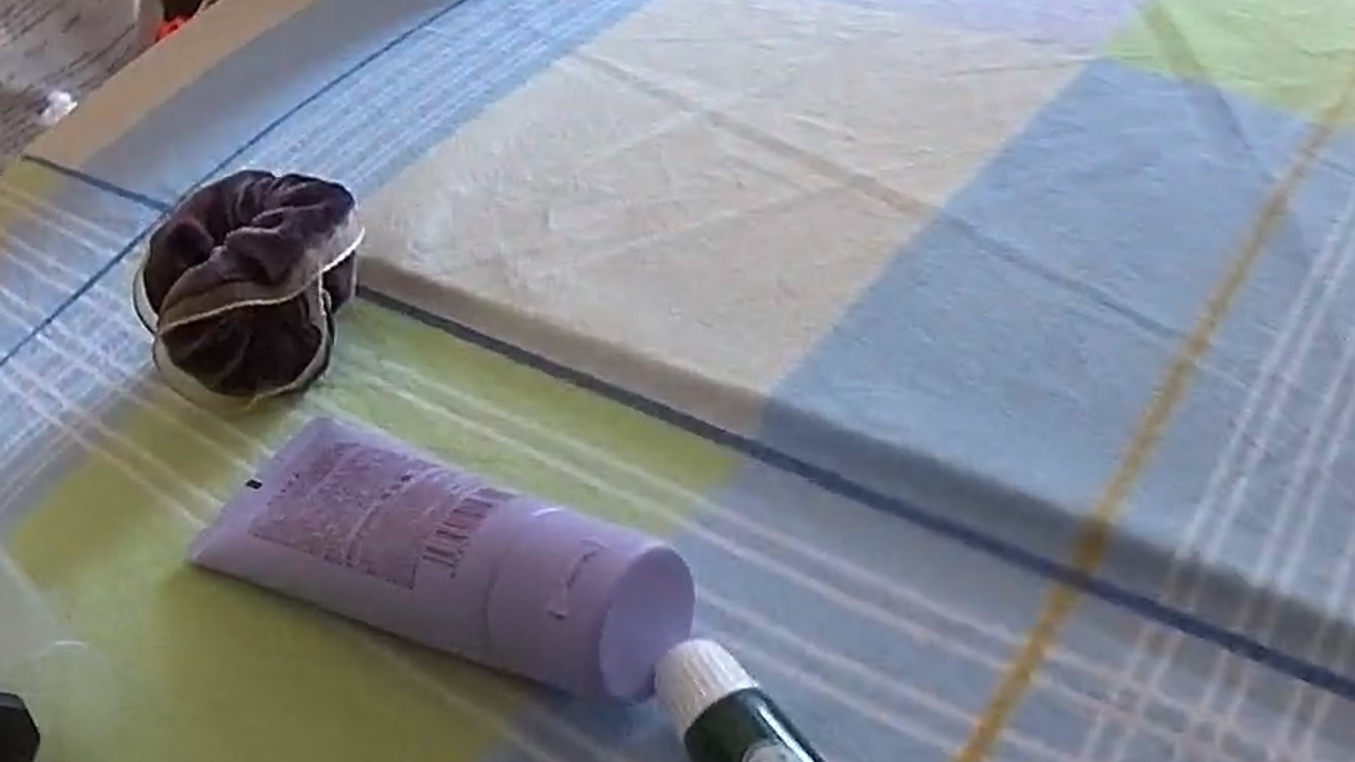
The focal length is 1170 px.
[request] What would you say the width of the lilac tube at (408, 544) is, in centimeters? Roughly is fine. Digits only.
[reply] 3
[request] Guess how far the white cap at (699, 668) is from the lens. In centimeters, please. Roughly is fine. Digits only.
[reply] 18
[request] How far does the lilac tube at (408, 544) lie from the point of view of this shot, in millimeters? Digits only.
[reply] 187
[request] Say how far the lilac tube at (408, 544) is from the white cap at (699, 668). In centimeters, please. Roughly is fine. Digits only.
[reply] 6
